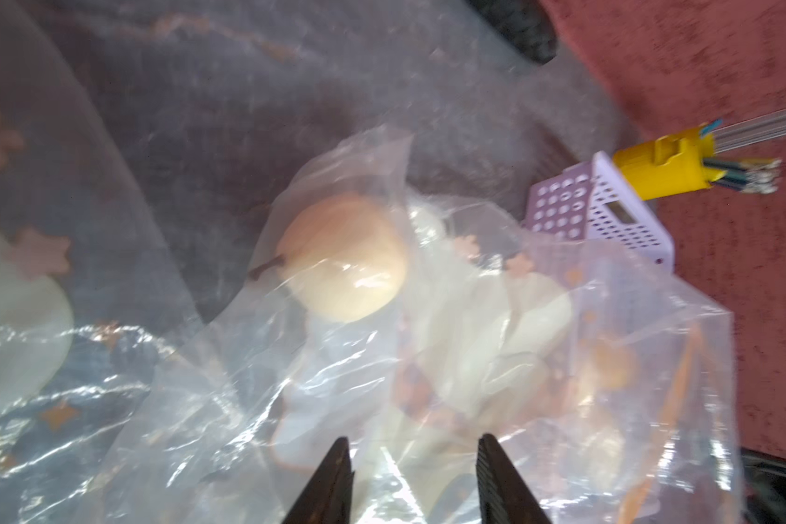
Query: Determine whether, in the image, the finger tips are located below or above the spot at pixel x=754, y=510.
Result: Above.
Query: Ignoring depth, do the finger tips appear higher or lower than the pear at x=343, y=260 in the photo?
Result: Lower.
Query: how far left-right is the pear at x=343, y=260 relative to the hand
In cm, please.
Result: 3.8 centimetres to the left.
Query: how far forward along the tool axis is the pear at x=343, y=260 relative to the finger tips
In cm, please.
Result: 8.8 centimetres.
